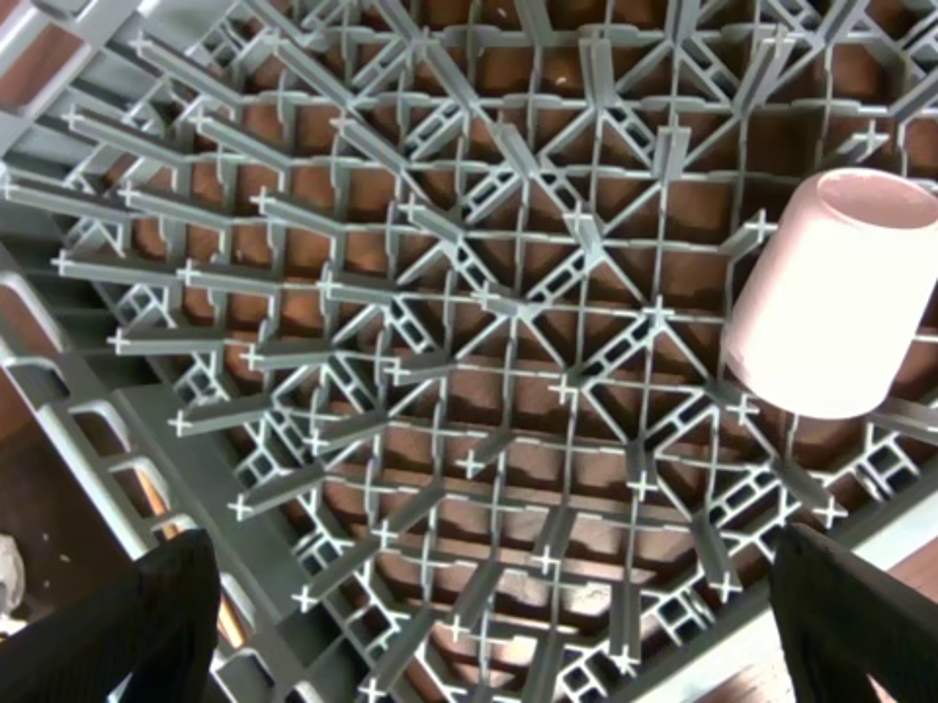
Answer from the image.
How far ahead of the fingertips, along the gripper's axis, is the pale pink cup at pixel (821,329)? No need to be exact. Spell it out.

Sixteen centimetres

distance left right from fingers to the pale pink cup at pixel (821,329)? No need to be exact. Spell it out.

Thirteen centimetres right

Tool tip moves 10 centimetres along its heading. Still short of the grey rack at pixel (61,207) afterwards?

Yes

Which way must you shift to be aligned with the grey rack at pixel (61,207): left or right?

Left

